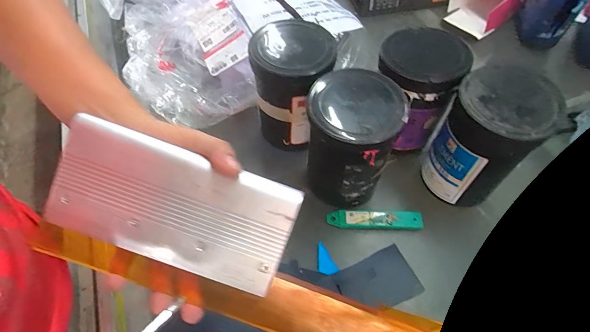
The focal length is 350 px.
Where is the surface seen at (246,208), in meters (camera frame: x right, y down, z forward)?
(-0.039, 0.034, 0.280)

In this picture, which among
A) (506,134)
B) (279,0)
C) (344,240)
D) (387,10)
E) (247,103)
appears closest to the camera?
(506,134)

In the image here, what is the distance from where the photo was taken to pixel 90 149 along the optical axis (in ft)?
0.915

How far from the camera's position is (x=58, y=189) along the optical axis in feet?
0.916

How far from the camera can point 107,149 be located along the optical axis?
0.278 m

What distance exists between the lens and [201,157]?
0.933 feet

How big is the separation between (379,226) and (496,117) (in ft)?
0.627

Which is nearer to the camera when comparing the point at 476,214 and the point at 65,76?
the point at 65,76

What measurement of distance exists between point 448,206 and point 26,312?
0.475 metres

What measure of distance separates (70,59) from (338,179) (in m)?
0.296

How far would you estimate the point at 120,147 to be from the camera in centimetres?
27.8

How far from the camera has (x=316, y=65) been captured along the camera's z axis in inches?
16.15

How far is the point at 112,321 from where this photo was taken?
1.307 feet

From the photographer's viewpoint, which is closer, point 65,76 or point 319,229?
point 65,76

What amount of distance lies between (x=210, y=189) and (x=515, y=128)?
11.99 inches

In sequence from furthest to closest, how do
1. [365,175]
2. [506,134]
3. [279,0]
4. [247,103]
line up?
[279,0]
[247,103]
[365,175]
[506,134]

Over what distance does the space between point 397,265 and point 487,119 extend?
0.202m

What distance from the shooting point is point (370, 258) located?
0.442 m

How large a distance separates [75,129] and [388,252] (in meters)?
0.366

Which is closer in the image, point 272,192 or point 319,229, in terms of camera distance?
point 272,192

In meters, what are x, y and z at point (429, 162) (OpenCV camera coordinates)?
(0.184, -0.005, 0.477)

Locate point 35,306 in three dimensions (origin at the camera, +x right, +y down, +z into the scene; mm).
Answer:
(-209, 114, 282)

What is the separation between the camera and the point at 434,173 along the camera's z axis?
0.468 m
